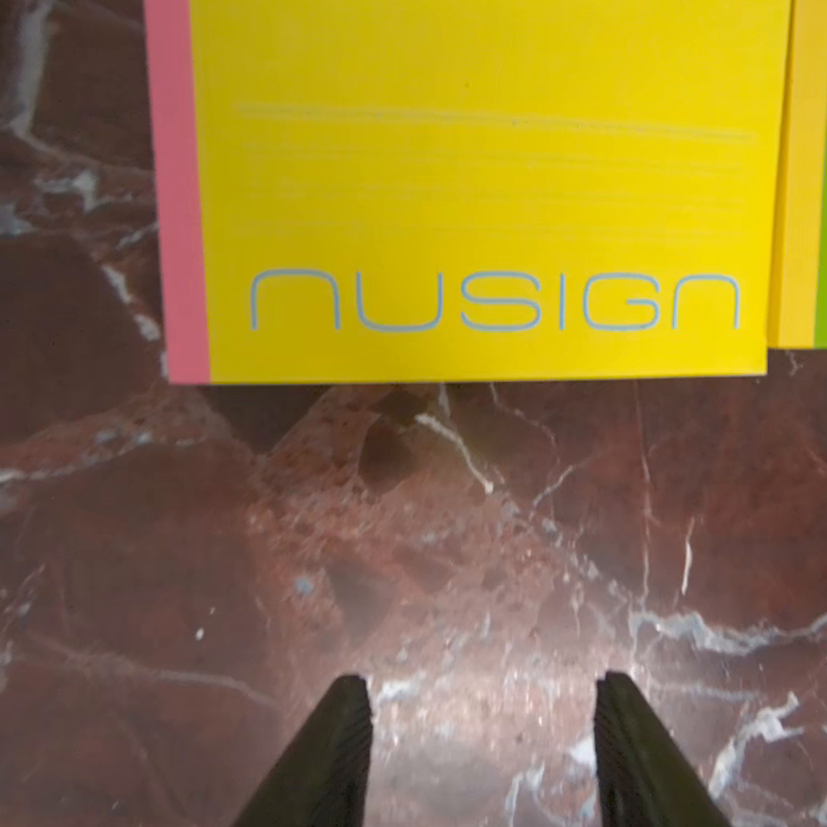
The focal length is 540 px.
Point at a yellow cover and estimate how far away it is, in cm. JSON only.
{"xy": [489, 105], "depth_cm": 12.4}
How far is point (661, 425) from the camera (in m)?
0.14
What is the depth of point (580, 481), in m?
0.14
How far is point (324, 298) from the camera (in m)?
0.12
